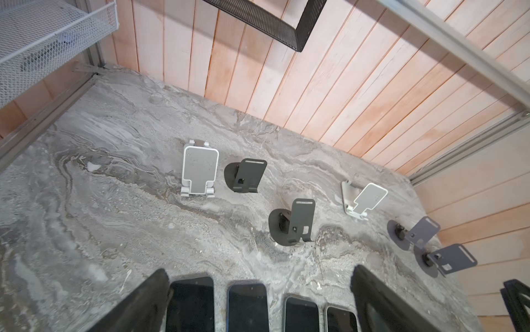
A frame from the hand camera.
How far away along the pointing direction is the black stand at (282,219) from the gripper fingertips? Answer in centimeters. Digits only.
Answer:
28.1
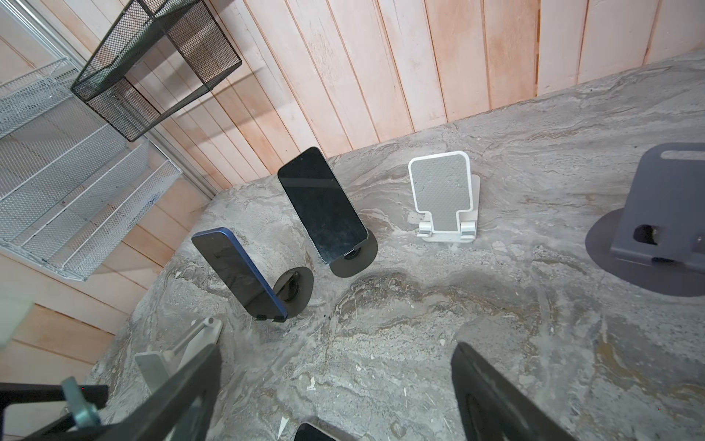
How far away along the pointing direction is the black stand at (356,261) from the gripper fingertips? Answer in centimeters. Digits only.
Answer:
24.0
